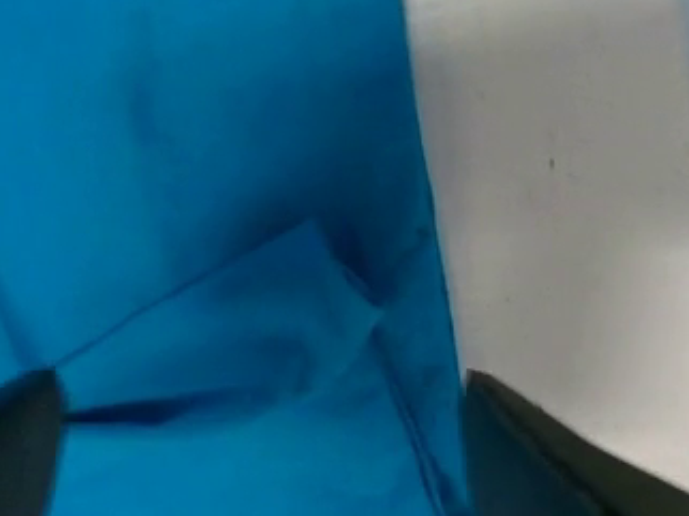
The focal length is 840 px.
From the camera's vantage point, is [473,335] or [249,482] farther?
[249,482]

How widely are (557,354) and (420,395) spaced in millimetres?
35

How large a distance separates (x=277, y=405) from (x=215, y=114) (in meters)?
0.080

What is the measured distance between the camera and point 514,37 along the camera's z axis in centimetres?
17.3

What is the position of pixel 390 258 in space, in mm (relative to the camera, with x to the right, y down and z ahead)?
(11, 0, 198)

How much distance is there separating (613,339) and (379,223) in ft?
0.207

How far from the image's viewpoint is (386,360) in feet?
0.692

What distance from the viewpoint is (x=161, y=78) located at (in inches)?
7.21

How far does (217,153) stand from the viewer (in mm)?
190

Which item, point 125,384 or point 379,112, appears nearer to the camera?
point 379,112

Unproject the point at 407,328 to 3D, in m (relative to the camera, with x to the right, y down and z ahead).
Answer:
(0.015, 0.017, 0.206)

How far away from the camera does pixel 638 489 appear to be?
0.093 meters

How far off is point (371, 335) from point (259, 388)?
0.114 ft

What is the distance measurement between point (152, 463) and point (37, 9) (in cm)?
12.7

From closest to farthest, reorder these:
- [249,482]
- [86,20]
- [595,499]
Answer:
[595,499] < [86,20] < [249,482]

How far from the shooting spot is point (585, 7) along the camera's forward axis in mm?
169

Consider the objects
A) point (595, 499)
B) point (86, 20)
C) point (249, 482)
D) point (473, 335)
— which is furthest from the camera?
point (249, 482)

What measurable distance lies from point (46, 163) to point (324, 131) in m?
0.067

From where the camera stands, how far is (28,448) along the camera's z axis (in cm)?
12.6

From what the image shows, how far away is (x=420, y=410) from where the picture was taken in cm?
21.7

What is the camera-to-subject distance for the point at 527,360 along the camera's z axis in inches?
8.22

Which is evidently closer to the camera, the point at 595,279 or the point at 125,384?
the point at 595,279

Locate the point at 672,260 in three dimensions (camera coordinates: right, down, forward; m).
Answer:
(0.074, 0.001, 0.192)
